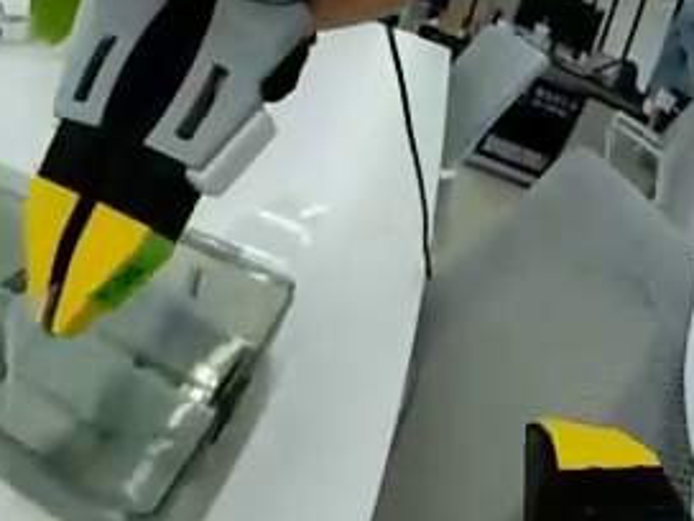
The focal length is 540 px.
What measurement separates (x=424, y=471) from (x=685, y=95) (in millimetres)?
2878

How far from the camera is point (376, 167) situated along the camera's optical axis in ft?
1.967

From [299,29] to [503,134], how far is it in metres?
3.279

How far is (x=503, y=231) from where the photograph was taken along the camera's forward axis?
0.396m

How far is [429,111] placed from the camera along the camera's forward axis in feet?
2.967

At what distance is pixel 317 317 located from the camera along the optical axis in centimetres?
35.0

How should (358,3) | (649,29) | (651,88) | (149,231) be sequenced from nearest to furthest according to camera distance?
(149,231) → (358,3) → (651,88) → (649,29)

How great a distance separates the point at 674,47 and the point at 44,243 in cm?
325.2

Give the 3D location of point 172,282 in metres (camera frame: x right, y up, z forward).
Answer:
(-0.101, -0.014, 0.302)

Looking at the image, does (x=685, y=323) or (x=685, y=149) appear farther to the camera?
(x=685, y=149)

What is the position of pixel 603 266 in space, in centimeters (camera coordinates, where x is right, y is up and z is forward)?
(14.8, -0.7, 28.6)

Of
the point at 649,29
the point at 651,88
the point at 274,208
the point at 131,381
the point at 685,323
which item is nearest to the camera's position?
the point at 685,323

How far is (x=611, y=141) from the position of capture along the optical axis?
8.323 feet

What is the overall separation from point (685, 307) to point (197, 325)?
0.260m

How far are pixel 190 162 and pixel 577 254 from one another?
0.248 meters

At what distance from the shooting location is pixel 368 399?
11.98 inches

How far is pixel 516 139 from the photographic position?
3.202 m

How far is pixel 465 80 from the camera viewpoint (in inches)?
52.65

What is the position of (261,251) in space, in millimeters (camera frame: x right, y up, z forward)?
(-62, 6, 389)

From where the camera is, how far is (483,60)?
1331 millimetres

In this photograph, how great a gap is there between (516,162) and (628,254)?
3169mm

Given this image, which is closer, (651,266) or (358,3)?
(358,3)

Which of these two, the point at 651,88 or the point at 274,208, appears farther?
the point at 651,88
